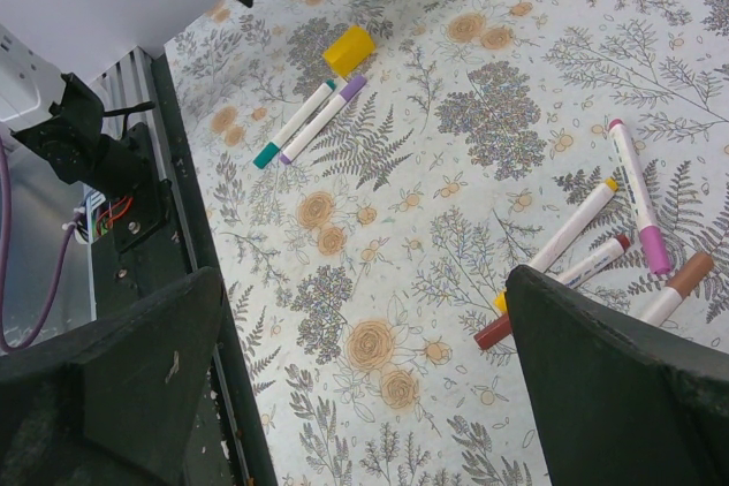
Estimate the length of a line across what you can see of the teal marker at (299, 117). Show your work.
Physical span ≈ 12.3 cm
Endpoints: (257, 166), (333, 81)
Span in the image = √((333 − 257)² + (166 − 81)²) = 114 px
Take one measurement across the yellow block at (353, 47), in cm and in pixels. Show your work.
Physical span ≈ 5.4 cm
Endpoints: (331, 68), (367, 34)
Span in the image = √((367 − 331)² + (68 − 34)²) = 50 px
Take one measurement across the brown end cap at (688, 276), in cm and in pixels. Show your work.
Physical span ≈ 3.0 cm
Endpoints: (677, 290), (708, 255)
Span in the image = √((708 − 677)² + (290 − 255)²) = 47 px
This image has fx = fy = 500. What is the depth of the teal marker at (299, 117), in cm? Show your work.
Depth = focal length × physical span / span in the image = 500 × 12.3 / 114 = 53.9 cm
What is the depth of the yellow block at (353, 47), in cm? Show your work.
Depth = focal length × physical span / span in the image = 500 × 5.4 / 50 = 54.0 cm
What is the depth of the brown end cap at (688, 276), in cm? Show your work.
Depth = focal length × physical span / span in the image = 500 × 3.0 / 47 = 31.9 cm
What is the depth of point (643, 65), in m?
0.396
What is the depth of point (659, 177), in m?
0.350
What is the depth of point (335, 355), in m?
0.395
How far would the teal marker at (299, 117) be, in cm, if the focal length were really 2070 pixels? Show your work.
Depth = focal length × physical span / span in the image = 2070 × 12.3 / 114 = 223.3 cm
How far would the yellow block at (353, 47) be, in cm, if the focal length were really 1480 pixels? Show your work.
Depth = focal length × physical span / span in the image = 1480 × 5.4 / 50 = 159.8 cm
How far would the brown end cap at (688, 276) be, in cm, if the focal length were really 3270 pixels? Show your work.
Depth = focal length × physical span / span in the image = 3270 × 3.0 / 47 = 208.7 cm
